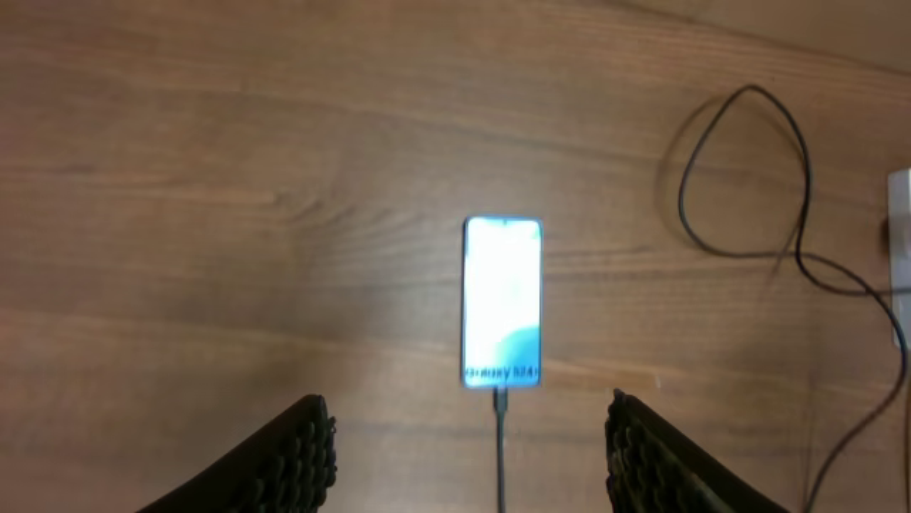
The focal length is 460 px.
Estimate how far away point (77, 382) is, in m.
0.369
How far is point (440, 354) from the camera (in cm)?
42.8
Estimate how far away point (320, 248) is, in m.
0.413
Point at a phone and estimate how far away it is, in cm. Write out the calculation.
Position in the image: (501, 264)
Endpoints: (500, 387), (503, 217)
Apparent span = √((503 − 500)² + (387 − 217)²) = 170 px
Physical span ≈ 15.8 cm
Depth = focal length × physical span / apparent span = 460 × 15.8 / 170 = 42.8 cm
